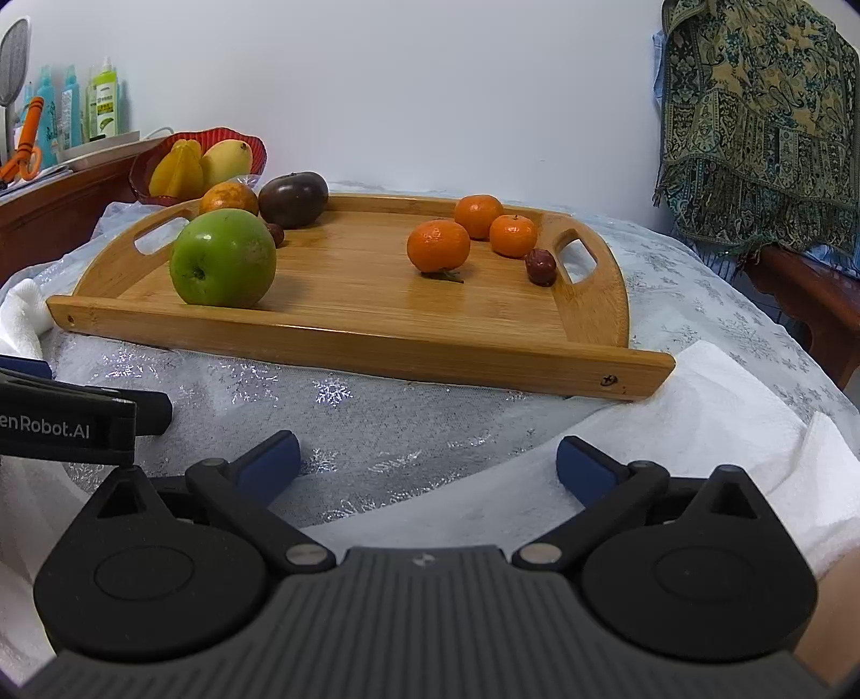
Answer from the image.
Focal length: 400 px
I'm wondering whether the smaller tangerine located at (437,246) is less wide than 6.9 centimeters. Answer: Yep
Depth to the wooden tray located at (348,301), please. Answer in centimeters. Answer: 22.8 centimeters
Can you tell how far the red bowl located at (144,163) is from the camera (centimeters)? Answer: 46.4 centimeters
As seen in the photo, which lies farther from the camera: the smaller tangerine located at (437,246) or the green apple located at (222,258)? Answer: The smaller tangerine
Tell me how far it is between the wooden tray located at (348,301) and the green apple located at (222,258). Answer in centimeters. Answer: 7.8 centimeters
